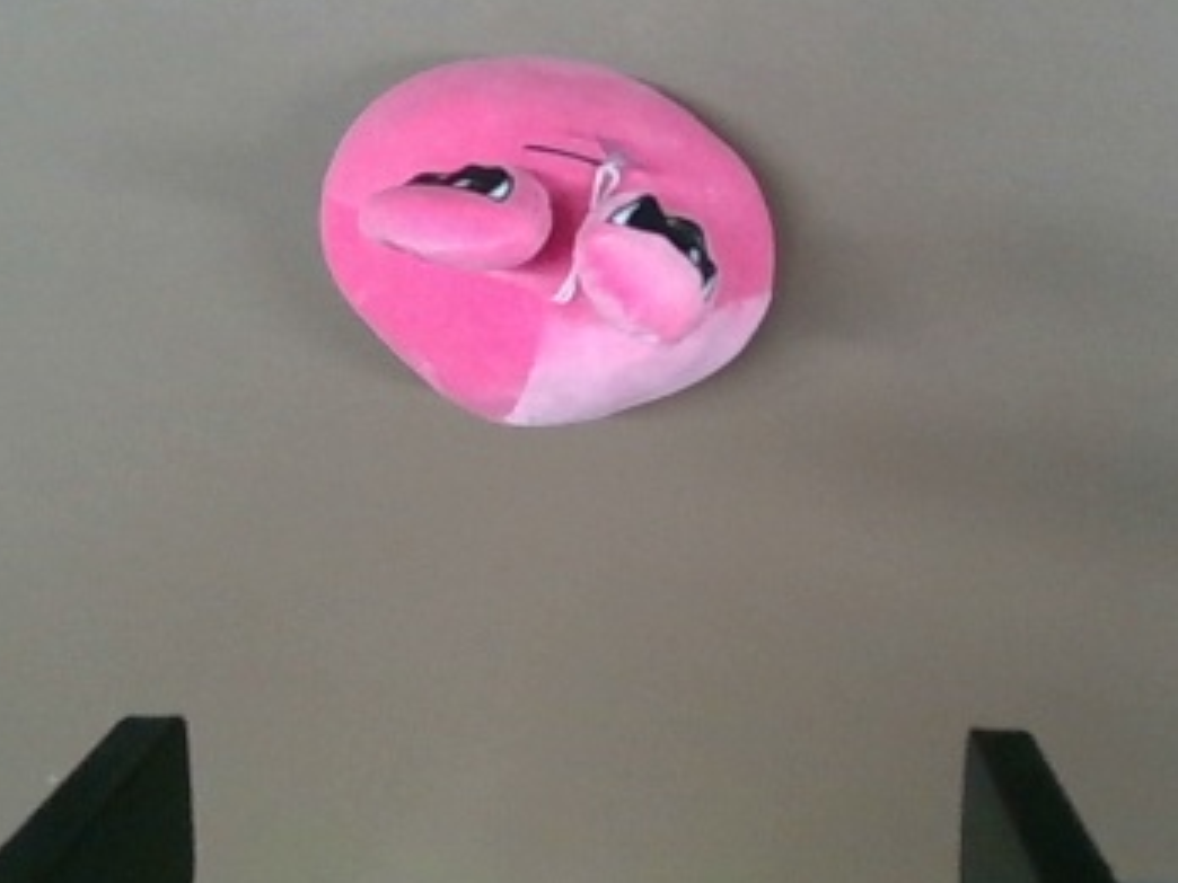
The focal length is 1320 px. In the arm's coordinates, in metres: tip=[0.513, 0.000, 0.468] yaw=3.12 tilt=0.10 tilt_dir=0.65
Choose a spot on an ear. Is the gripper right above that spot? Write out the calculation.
Ear: pixel (472, 218)
Where the gripper would land: (706, 339)
Offset right in the image ≈ -0.070 m
Offset up in the image ≈ 0.054 m
Image right, in the arm's axes = (cos(yaw), sin(yaw)) = (cos(3.12), sin(3.12)) = (-1.000, 0.022)
Image up, in the arm's axes = (-sin(yaw), cos(yaw)) = (-0.022, -1.000)
Move = offset right · image right + offset up · image up = -0.070 · (-1.000, 0.022) + 0.054 · (-0.022, -1.000) = (0.069, -0.056) m
New position = tip + move = (0.513, 0.000) + (0.069, -0.056) = (0.582, -0.056) m
Distance to move = √(0.069² + (-0.056)²) = 0.089 m
Lined up (within 0.02 m)? 0.089 ≥ 0.02, so no
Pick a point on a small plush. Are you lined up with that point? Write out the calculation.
Small plush: pixel (539, 231)
Where the gripper would land: (706, 339)
Offset right in the image ≈ -0.051 m
Offset up in the image ≈ 0.049 m
Image right, in the arm's axes = (cos(yaw), sin(yaw)) = (cos(3.12), sin(3.12)) = (-1.000, 0.022)
Image up, in the arm's axes = (-sin(yaw), cos(yaw)) = (-0.022, -1.000)
Move = offset right · image right + offset up · image up = -0.051 · (-1.000, 0.022) + 0.049 · (-0.022, -1.000) = (0.050, -0.050) m
New position = tip + move = (0.513, 0.000) + (0.050, -0.050) = (0.563, -0.050) m
Distance to move = √(0.050² + (-0.050)²) = 0.071 m
Lined up (within 0.02 m)? 0.071 ≥ 0.02, so no
